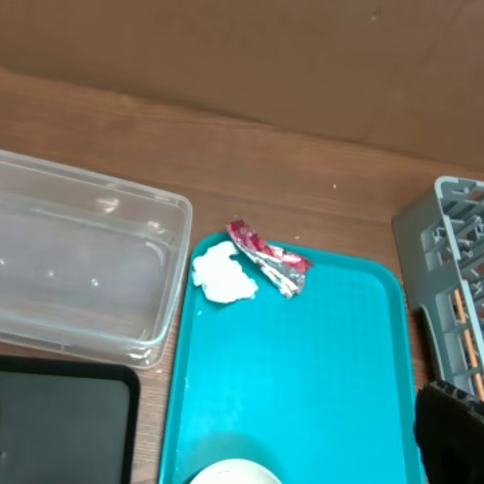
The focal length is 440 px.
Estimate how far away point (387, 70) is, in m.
0.633
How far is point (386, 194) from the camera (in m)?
0.722
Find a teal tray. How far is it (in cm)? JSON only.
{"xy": [293, 389], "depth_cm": 53.5}
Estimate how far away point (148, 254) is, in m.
0.582
